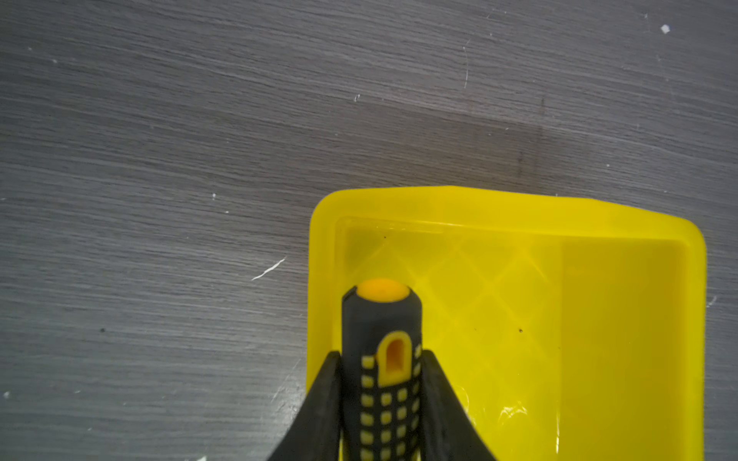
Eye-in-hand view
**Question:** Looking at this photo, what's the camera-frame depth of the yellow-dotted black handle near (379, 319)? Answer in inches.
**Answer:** About 2.7 in.

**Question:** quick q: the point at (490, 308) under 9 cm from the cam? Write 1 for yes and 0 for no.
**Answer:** 0

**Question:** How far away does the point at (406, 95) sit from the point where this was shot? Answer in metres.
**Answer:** The camera is 0.181 m from the point at (406, 95).

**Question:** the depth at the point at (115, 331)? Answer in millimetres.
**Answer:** It's 155 mm away.

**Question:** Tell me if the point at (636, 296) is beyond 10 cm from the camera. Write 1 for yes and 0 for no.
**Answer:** 1

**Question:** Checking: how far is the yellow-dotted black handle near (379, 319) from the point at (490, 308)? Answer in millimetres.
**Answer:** The distance is about 137 mm.

